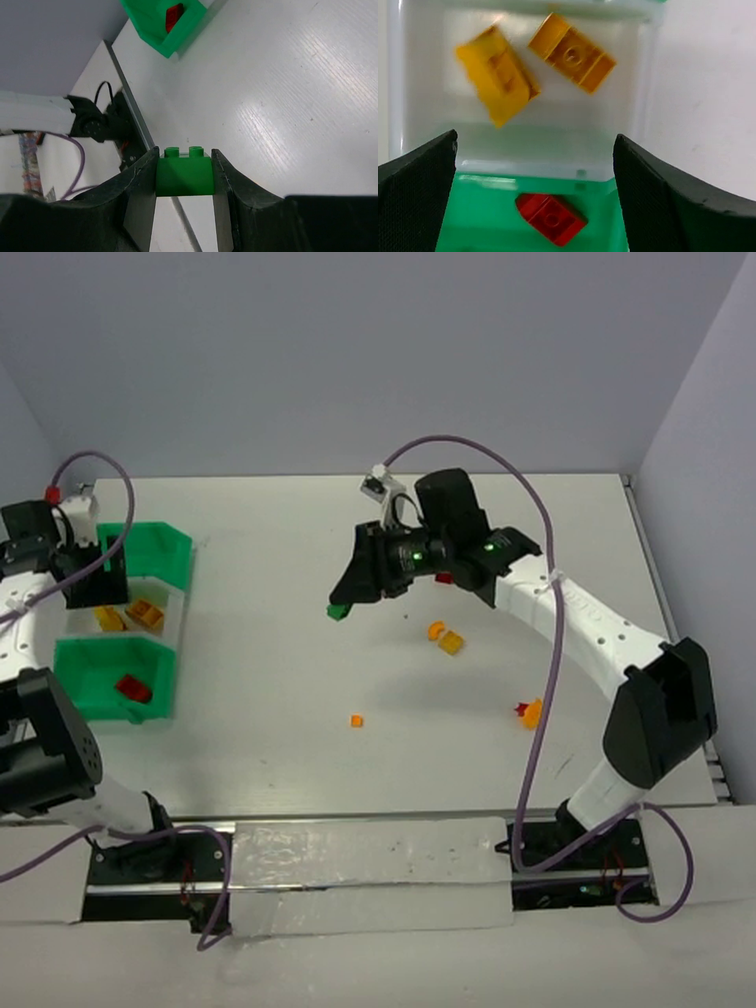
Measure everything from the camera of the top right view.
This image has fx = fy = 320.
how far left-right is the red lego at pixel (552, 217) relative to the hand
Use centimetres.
For the red lego at pixel (552, 217): 1.0 centimetres to the right.
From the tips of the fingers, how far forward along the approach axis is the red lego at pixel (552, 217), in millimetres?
Approximately 16 millimetres.
